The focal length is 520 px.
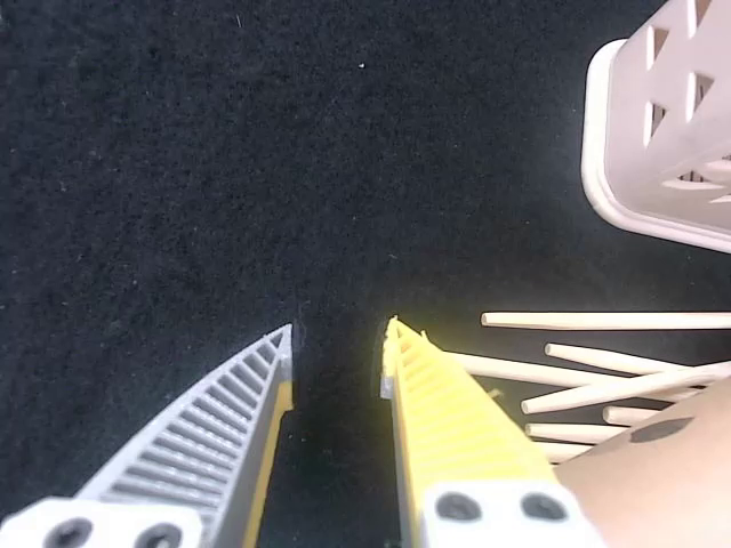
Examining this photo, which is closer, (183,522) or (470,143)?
(183,522)

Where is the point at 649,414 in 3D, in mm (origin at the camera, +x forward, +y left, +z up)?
(159, -90, -45)

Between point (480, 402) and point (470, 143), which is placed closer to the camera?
point (480, 402)

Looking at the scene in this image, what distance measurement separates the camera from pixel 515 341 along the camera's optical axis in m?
0.161

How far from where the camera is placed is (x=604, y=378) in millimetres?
163

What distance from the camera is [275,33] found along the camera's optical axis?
0.167 meters

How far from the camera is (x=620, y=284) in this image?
0.558ft

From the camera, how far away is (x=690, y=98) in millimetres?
129

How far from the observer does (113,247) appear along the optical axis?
14.6 cm

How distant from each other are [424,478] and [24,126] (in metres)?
0.143

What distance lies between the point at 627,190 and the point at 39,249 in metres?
0.171

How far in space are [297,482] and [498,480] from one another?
76mm

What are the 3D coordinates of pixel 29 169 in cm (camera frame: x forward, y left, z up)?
(14.6, 9.1, 2.7)

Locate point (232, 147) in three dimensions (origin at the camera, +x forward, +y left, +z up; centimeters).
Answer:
(15.7, 3.6, 3.6)

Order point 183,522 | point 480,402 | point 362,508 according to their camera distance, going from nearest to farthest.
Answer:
point 183,522 < point 480,402 < point 362,508

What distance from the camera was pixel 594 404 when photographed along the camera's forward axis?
0.160 m

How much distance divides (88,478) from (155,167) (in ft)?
0.284

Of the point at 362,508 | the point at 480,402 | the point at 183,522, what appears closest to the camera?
the point at 183,522

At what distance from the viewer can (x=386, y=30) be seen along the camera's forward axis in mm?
174

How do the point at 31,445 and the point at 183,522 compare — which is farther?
the point at 31,445

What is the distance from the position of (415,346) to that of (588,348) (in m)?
0.070

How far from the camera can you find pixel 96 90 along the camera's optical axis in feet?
0.503

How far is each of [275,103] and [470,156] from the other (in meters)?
0.065
